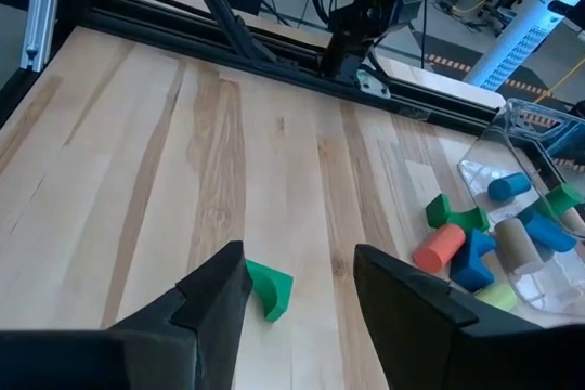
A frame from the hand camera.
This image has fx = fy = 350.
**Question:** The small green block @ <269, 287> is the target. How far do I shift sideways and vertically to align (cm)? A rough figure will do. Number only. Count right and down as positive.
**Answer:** (-1, +11)

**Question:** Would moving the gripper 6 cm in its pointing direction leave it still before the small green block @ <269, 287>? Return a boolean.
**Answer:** true

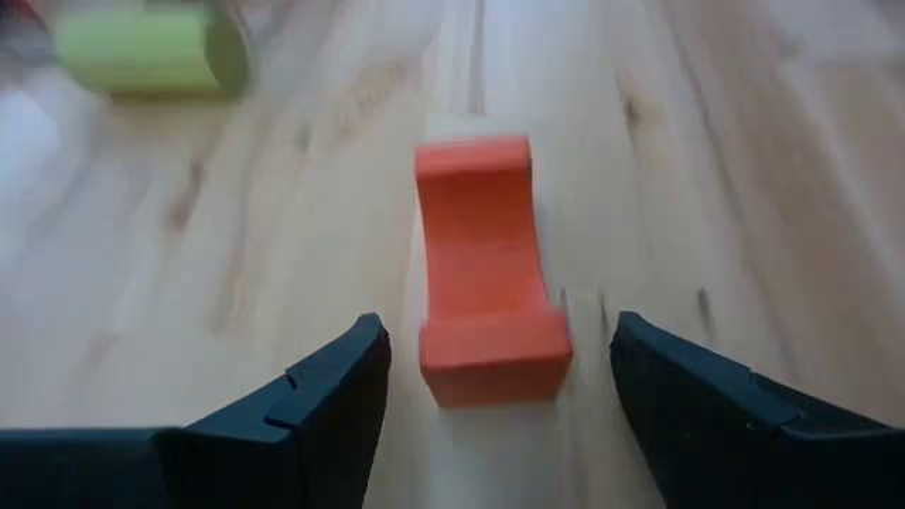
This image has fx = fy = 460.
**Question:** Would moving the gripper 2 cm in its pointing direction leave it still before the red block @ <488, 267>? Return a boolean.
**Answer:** false

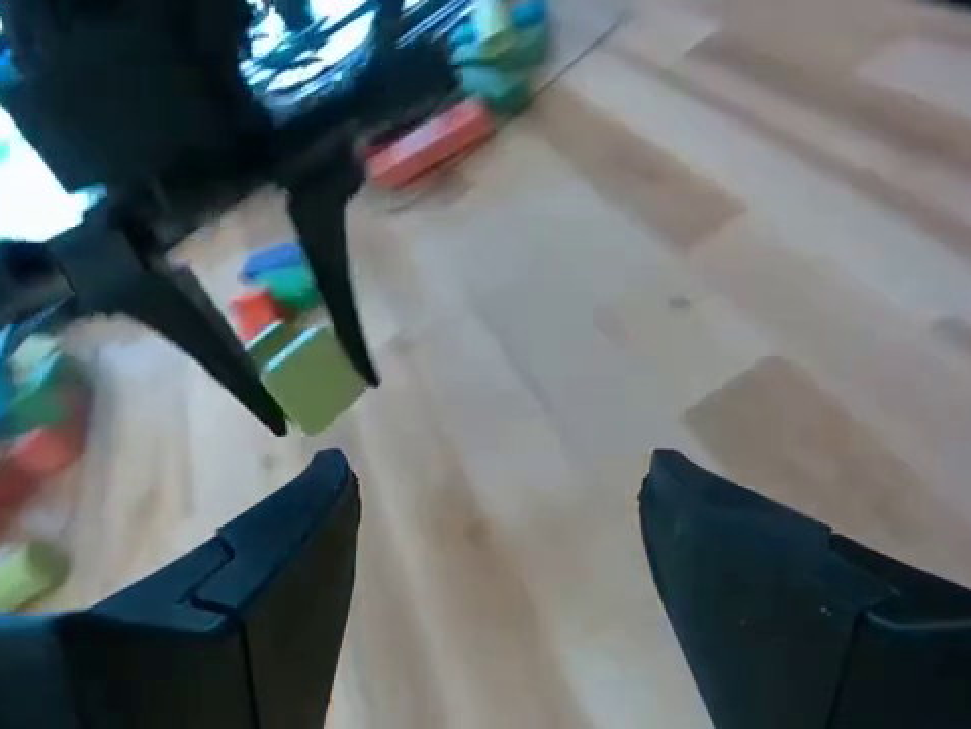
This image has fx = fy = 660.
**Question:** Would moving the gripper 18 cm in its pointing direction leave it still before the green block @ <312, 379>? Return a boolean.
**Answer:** false

